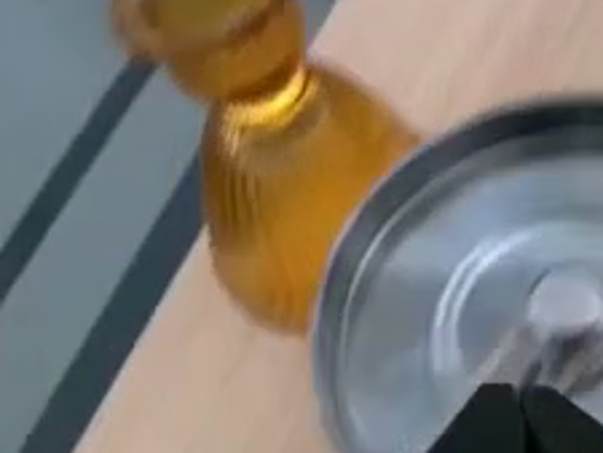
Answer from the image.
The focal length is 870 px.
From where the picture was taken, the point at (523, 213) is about 0.16 m away.
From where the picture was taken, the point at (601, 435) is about 0.08 m away.
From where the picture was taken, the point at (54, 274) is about 1.60 m away.
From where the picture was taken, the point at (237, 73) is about 0.18 m away.
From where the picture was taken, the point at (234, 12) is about 0.17 m away.
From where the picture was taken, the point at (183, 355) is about 0.24 m away.
